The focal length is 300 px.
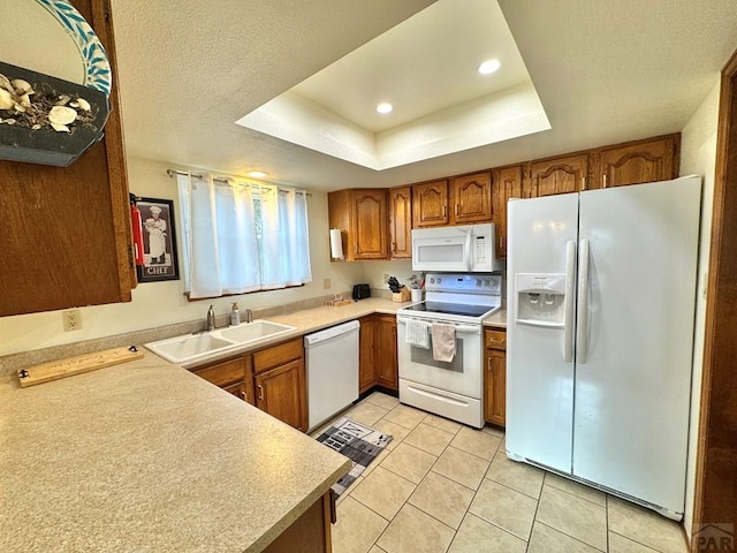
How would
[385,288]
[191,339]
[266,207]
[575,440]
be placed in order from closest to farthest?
[575,440] → [191,339] → [266,207] → [385,288]

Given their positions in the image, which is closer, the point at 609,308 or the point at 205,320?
the point at 609,308

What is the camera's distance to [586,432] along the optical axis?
174 cm

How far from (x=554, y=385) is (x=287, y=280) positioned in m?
2.26

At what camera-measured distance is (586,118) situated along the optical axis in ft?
5.28

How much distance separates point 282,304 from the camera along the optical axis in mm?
2854

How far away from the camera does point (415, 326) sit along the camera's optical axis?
2.55 metres

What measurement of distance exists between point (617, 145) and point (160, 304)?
3324 millimetres

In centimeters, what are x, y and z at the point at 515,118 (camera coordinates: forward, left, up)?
(182, -89, 96)

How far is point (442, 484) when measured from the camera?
6.08 feet

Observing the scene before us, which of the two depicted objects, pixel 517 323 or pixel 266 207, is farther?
pixel 266 207

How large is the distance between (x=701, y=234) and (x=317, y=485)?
1.97 meters

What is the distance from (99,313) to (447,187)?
2.79 meters

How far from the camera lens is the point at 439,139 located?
2.13 m

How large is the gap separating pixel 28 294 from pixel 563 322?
2.18 meters

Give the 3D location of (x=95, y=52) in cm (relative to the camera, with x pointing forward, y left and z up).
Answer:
(58, 53, 44)

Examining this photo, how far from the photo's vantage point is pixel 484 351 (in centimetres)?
232

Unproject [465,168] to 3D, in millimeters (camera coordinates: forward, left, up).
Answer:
(2527, -824, 912)

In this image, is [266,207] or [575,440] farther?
[266,207]

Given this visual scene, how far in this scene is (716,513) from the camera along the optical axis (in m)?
1.29

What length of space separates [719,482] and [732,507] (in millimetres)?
107

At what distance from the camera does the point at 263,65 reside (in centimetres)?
111

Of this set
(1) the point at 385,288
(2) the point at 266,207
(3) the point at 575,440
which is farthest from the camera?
(1) the point at 385,288
